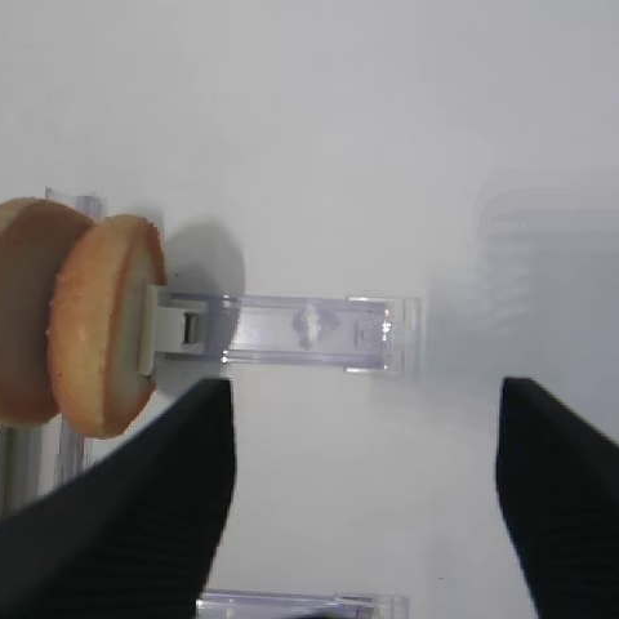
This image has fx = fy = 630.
Query: In this picture, how far from the camera is the bun at (101, 392)?
A. 23 centimetres
B. 16 centimetres
Result: A
Query: The gripper must shift which way to line up with the bun at (101, 392), left or right?
A. right
B. left
Result: B
